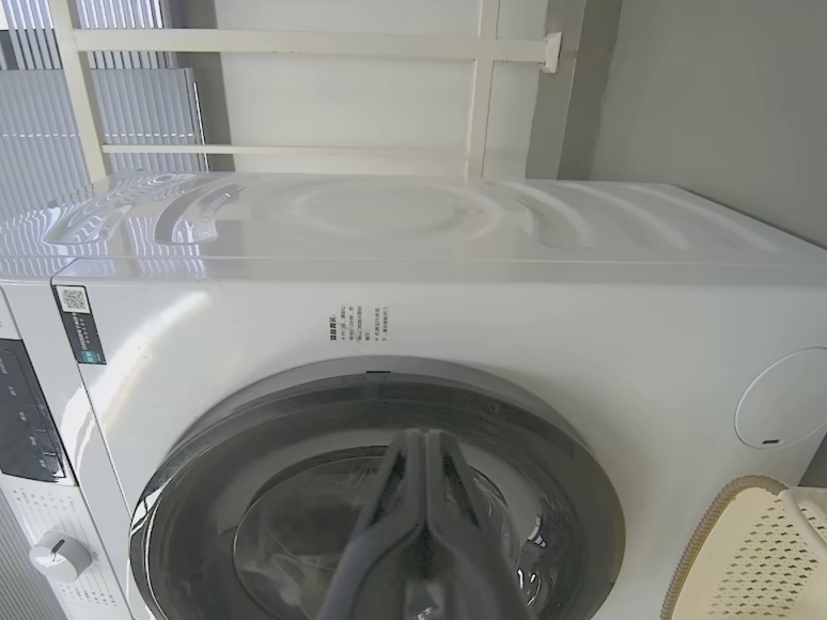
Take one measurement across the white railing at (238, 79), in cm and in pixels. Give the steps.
Real size ≈ 71.9 cm
Endpoints: (66, 79), (492, 79)
Size in the image = 492 - 66 = 426 px
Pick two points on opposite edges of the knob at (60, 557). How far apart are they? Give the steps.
Real size ≈ 5.1 cm
Endpoints: (41, 538), (78, 575)
Size in the image = √((78 - 41)² + (575 - 538)²) = 52 px
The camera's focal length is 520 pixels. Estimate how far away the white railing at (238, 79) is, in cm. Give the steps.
Distance from the camera = focal length · real size / size in the image = 520 · 71.9 / 426 = 87.8 cm
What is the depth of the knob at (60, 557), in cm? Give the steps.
Distance from the camera = focal length · real size / size in the image = 520 · 5.1 / 52 = 51.0 cm
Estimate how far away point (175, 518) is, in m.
0.44
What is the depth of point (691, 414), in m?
0.45
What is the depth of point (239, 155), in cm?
103.3
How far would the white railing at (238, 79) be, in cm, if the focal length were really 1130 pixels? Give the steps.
Distance from the camera = focal length · real size / size in the image = 1130 · 71.9 / 426 = 190.7 cm
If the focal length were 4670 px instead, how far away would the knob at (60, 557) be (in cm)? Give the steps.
Distance from the camera = focal length · real size / size in the image = 4670 · 5.1 / 52 = 458.0 cm
